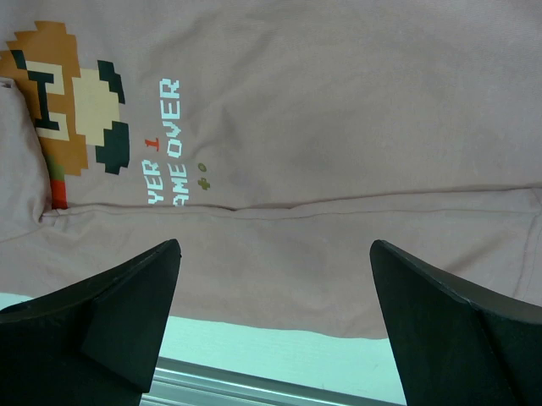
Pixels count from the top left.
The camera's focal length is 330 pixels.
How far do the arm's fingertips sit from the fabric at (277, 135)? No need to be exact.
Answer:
around 11 centimetres
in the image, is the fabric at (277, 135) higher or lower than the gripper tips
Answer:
higher
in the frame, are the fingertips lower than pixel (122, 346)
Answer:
no
